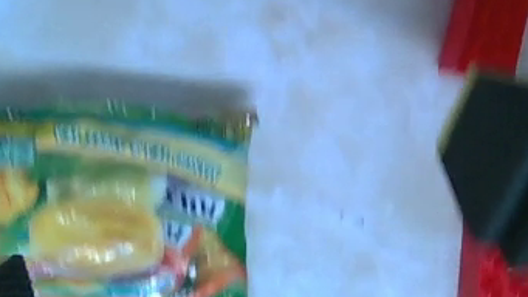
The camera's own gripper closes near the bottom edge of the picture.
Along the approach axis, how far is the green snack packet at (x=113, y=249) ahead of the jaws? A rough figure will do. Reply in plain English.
The remaining forward travel before the fingers are even with the green snack packet at (x=113, y=249) is 118 mm.
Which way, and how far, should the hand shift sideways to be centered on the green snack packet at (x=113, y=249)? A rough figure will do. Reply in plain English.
The horizontal offset in the image from the tool tip to the green snack packet at (x=113, y=249) is 78 mm to the left.
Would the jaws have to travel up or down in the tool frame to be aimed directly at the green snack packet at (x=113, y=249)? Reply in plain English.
In the end effector's frame, the vertical direction toward the green snack packet at (x=113, y=249) is down.
